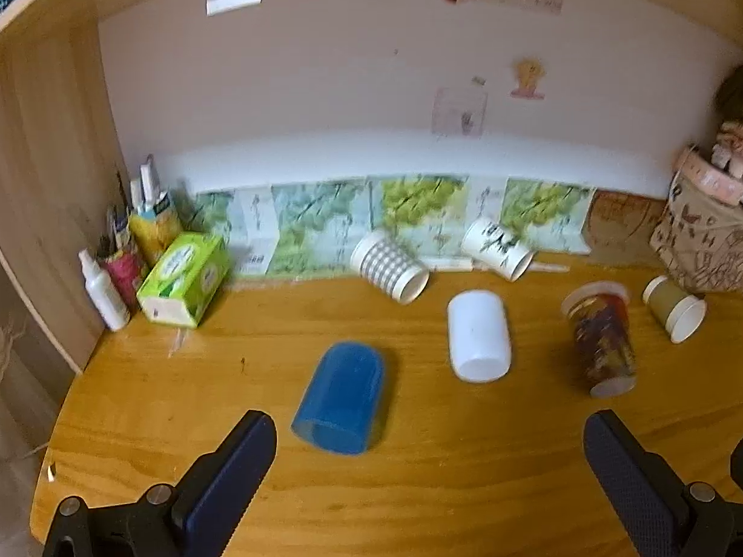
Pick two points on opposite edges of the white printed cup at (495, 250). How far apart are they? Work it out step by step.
Physical size ≈ 5.9 cm
Endpoints: (486, 265), (509, 230)
Size in the image = √((509 - 486)² + (265 - 230)²) = 42 px
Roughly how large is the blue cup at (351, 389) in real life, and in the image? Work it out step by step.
Physical size ≈ 11.2 cm
Endpoints: (326, 452), (370, 345)
Size in the image = √((370 - 326)² + (452 - 345)²) = 116 px
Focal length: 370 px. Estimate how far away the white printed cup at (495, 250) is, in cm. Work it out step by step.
Depth = focal length · physical size / size in the image = 370 · 5.9 / 42 = 52.0 cm
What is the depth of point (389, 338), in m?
0.44
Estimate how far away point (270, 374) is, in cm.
38.9
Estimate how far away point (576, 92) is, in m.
0.44
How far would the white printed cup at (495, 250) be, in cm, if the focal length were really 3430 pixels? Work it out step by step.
Depth = focal length · physical size / size in the image = 3430 · 5.9 / 42 = 481.8 cm
